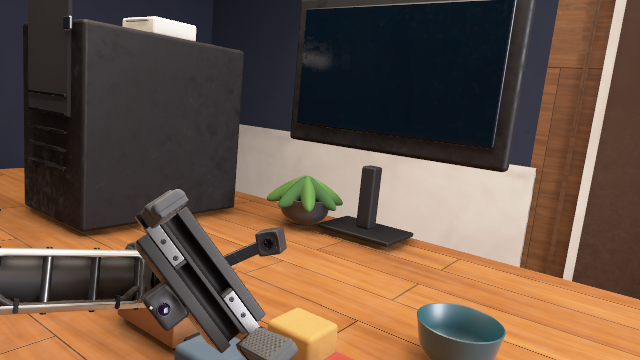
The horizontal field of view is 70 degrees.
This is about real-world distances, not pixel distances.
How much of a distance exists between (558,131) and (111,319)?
2.765 m

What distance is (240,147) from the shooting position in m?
4.418

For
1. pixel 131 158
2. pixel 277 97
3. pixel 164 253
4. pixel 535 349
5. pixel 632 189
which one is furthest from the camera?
pixel 277 97

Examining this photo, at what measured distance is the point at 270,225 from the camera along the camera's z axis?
150.9 centimetres

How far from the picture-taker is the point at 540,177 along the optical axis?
289.2cm

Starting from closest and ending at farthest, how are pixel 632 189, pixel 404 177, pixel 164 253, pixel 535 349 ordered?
pixel 164 253 → pixel 535 349 → pixel 632 189 → pixel 404 177

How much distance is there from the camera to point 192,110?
1.431m

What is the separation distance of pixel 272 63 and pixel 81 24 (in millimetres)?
3086

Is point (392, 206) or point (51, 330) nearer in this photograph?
point (51, 330)

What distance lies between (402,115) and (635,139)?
6.200 ft

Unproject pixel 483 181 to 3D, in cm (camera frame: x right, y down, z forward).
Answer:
(109.3, 1.0, 307.0)

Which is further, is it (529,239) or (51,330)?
(529,239)

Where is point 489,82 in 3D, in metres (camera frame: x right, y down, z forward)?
(0.460, -0.264, 1.246)

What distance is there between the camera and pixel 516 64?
1.212 metres

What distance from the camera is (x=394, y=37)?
140.2 centimetres

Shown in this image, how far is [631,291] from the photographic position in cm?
261.8

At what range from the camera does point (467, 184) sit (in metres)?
3.135

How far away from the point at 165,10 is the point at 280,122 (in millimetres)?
1446

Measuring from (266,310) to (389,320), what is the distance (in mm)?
244

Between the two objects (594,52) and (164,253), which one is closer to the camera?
(164,253)

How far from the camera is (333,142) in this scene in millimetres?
1580

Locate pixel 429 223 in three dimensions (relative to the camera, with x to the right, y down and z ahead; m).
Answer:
(0.792, 0.315, 3.322)

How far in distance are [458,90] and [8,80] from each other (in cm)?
328.4
